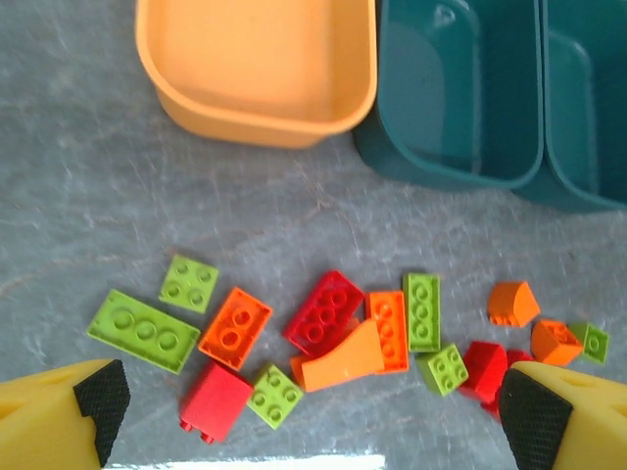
**If this image were displayed mirrored, would the lime green brick at pixel (190, 279) show up on the right or left half?**
right

**In a list sorted by decreasing x-coordinate, would an object exactly at the image centre come after or before the lime green brick at pixel (190, 279)?**
before

